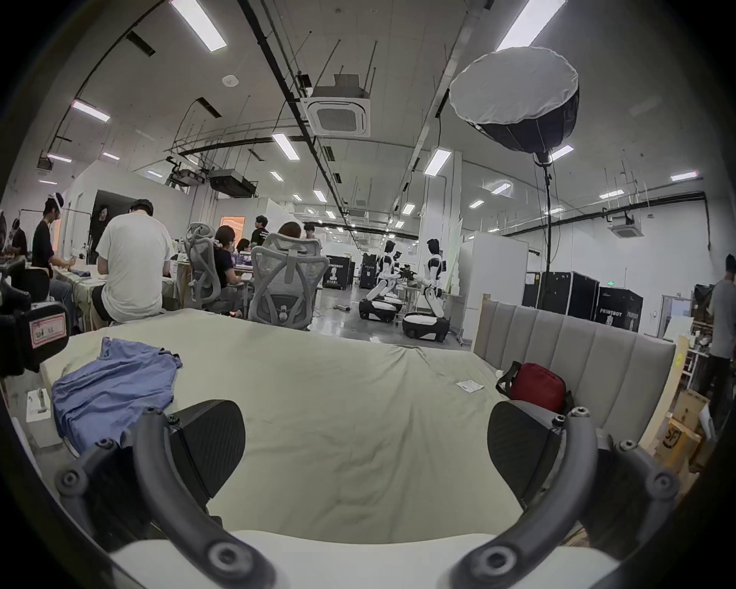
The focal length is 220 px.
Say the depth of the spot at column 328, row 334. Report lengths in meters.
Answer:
approx. 2.958 m
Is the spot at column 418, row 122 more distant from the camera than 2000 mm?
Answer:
yes
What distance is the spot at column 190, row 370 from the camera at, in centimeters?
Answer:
approx. 54.3 cm
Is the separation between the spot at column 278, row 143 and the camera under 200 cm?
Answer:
no
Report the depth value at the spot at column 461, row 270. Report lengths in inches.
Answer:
approx. 141.9 in
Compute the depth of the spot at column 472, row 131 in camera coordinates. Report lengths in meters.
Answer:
approx. 4.163 m
